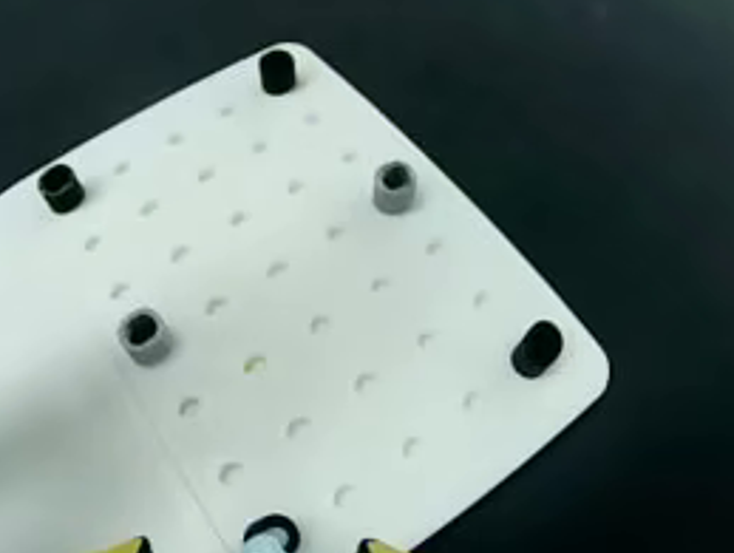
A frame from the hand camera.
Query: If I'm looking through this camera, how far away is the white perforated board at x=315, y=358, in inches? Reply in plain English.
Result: The depth of the white perforated board at x=315, y=358 is 5.9 inches.
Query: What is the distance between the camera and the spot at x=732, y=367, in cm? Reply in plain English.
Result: In this image, the depth of the spot at x=732, y=367 is roughly 16.7 centimetres.
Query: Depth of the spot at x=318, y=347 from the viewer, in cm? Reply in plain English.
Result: Seen from the camera, the spot at x=318, y=347 lies at a depth of 15.1 centimetres.
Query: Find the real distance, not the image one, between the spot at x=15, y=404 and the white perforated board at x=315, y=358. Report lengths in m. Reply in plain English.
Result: The real-world distance between the spot at x=15, y=404 and the white perforated board at x=315, y=358 is approximately 0.082 metres.
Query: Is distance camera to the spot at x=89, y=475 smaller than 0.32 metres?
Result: yes
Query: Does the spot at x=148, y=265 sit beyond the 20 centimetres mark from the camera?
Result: no
